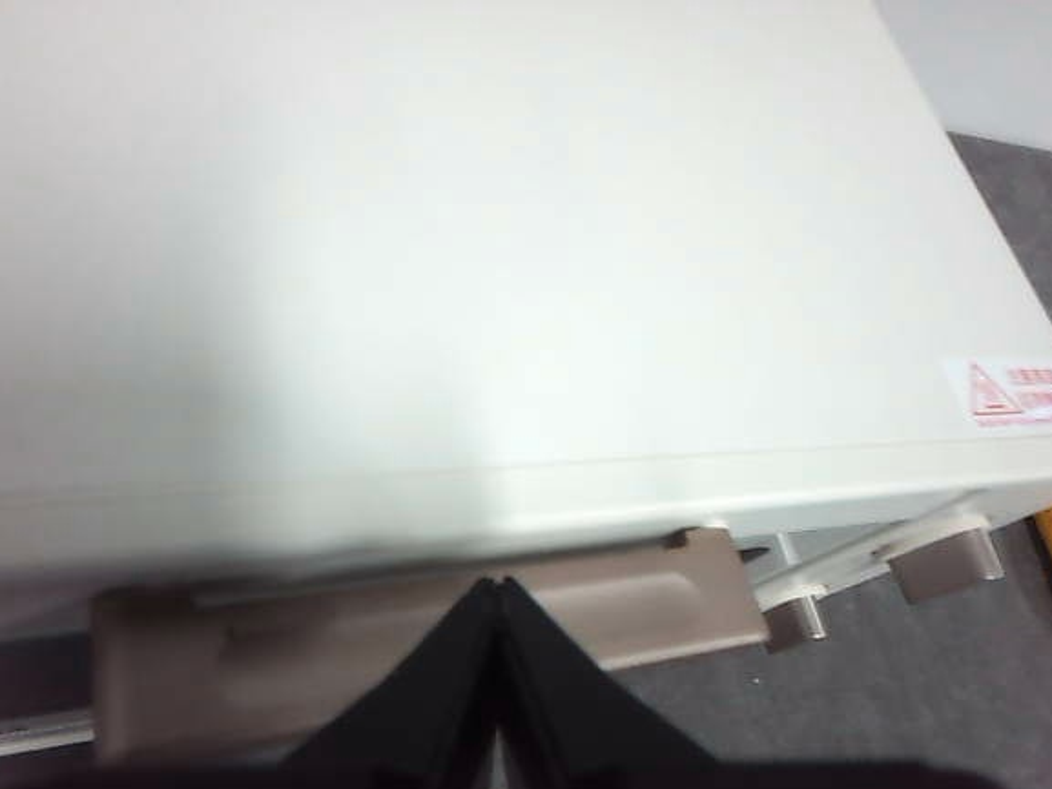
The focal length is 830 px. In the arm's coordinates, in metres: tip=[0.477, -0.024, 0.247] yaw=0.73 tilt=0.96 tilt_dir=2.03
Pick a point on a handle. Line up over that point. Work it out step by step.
Handle: pixel (321, 655)
Where the gripper would land: (449, 682)
Gap right in the picture ≈ -0.022 m
Gap up in the picture ≈ 0.006 m
Picture right, in the arm's axes = (cos(yaw), sin(yaw)) = (cos(0.73), sin(0.73)) = (0.745, 0.667)
Picture up, in the arm's axes = (-sin(yaw), cos(yaw)) = (-0.667, 0.745)
Move = gap right × picture right + gap up × picture up = -0.022 × (0.745, 0.667) + 0.006 × (-0.667, 0.745) = (-0.020, -0.010) m
Goal = tip + move = (0.477, -0.024) + (-0.020, -0.010) = (0.457, -0.034) m
Distance to move = √((-0.020)² + (-0.010)²) = 0.022 m
Already lined up (within 0.02 m)? 0.022 ≥ 0.02, so no
